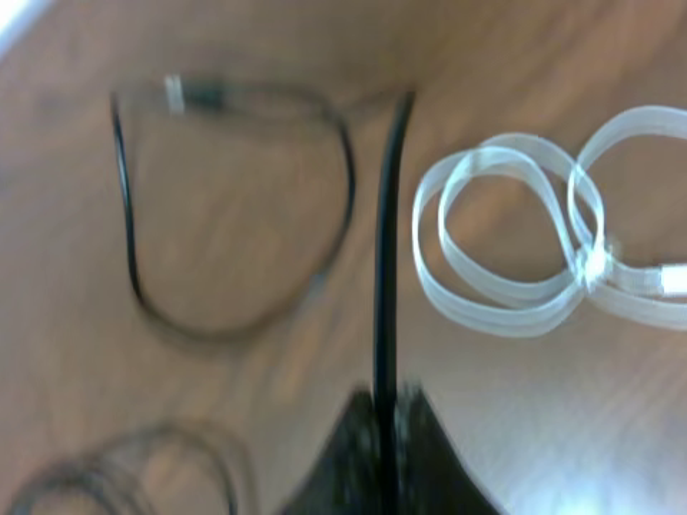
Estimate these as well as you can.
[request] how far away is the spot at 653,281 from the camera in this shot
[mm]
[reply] I'd estimate 248 mm.
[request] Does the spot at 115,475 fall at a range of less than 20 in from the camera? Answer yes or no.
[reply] yes
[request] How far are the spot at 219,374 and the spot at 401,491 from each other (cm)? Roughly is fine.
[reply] About 27 cm, straight-line.
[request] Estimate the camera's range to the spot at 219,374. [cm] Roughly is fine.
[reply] Somewhere near 31 cm.
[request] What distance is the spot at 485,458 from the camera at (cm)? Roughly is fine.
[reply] Roughly 27 cm.
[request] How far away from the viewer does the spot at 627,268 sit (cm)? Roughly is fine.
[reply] Around 25 cm.
